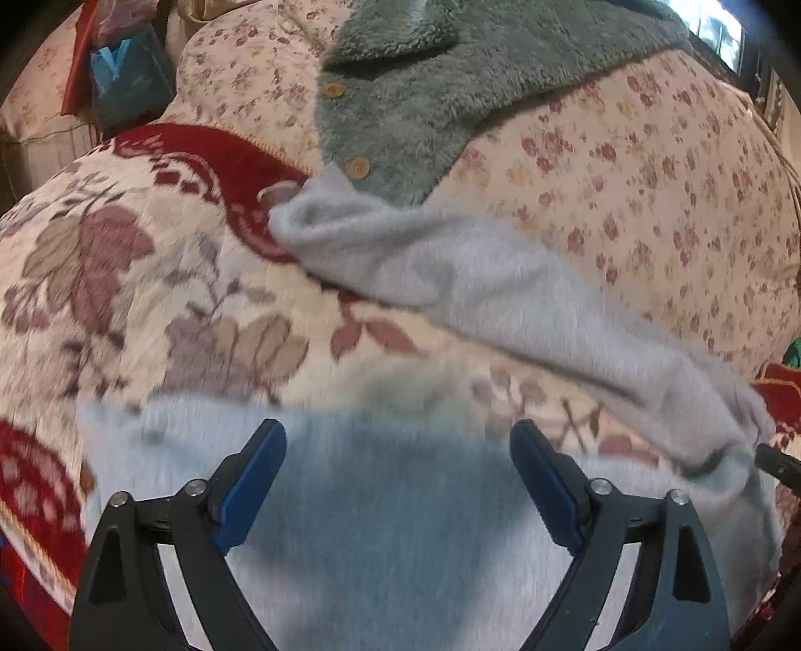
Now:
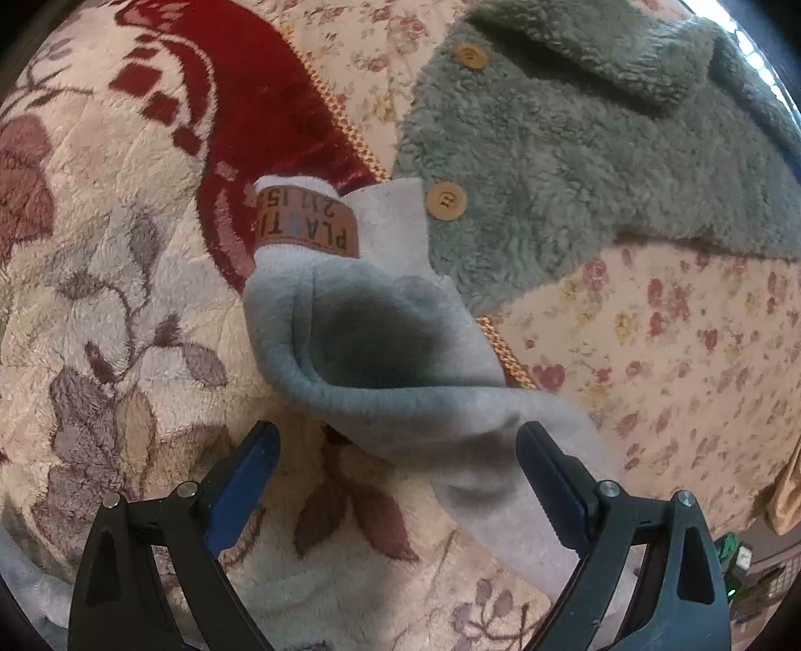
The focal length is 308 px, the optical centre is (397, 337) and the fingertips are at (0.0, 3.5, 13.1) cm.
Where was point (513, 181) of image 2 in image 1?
[386, 138]
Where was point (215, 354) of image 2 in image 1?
[264, 289]
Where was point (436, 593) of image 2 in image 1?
[451, 375]
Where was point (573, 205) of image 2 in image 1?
[417, 127]
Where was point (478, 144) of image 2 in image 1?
[362, 132]
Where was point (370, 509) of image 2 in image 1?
[378, 329]
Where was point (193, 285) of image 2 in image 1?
[242, 263]
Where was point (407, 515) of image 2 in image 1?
[407, 329]
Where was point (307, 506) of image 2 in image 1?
[336, 334]
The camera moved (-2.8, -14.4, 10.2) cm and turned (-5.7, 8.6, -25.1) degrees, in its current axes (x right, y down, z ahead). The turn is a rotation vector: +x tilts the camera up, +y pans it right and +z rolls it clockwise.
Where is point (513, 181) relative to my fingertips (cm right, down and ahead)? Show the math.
Match in image 1: (386, 138)
Lens distortion: too large to triangulate
Depth by eye ≈ 17.2 cm
Right of the camera ≈ 7.5 cm
Down from the camera ≈ -10.2 cm
Offset = (right, down, depth) - fingertips = (7.5, -10.2, 17.2) - (0.0, 3.5, 13.1) = (7.5, -13.7, 4.1) cm
Would closing now pinch that exact spot? no
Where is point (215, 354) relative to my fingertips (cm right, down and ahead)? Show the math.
Match in image 1: (264, 289)
Lens distortion: too large to triangulate
Depth by eye ≈ 15.2 cm
Right of the camera ≈ -10.3 cm
Down from the camera ≈ 1.0 cm
Offset = (right, down, depth) - fingertips = (-10.3, 1.0, 15.2) - (0.0, 3.5, 13.1) = (-10.3, -2.5, 2.1) cm
Would closing now pinch that exact spot? no
